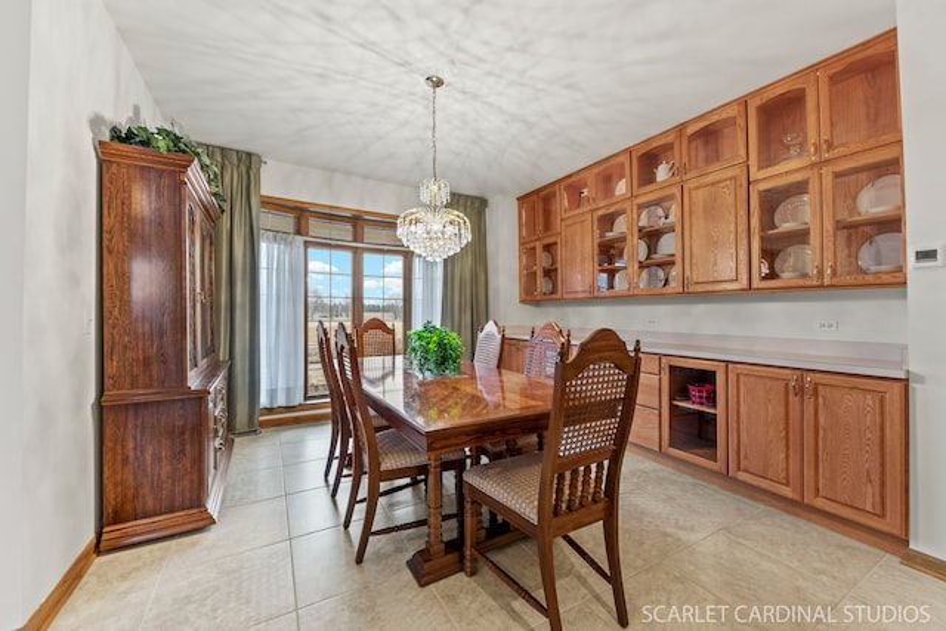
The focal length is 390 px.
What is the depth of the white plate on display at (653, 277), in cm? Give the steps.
Endpoints: (638, 277), (665, 277)
Actual size ≈ 23.9 cm
Apparent size = 665 − 638 = 27 px
Distance = focal length × actual size ÷ apparent size = 390 × 23.9 ÷ 27 = 345.2 cm
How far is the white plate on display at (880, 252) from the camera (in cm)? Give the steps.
Endpoints: (857, 252), (903, 252)
Actual size ≈ 26.6 cm
Apparent size = 903 − 857 = 46 px
Distance = focal length × actual size ÷ apparent size = 390 × 26.6 ÷ 46 = 225.5 cm
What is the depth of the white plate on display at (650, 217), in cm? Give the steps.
Endpoints: (638, 217), (665, 217)
Actual size ≈ 23.2 cm
Apparent size = 665 − 638 = 27 px
Distance = focal length × actual size ÷ apparent size = 390 × 23.2 ÷ 27 = 335.1 cm
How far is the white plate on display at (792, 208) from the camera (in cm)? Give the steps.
Endpoints: (773, 213), (810, 213)
Actual size ≈ 24.3 cm
Apparent size = 810 − 773 = 37 px
Distance = focal length × actual size ÷ apparent size = 390 × 24.3 ÷ 37 = 256.1 cm
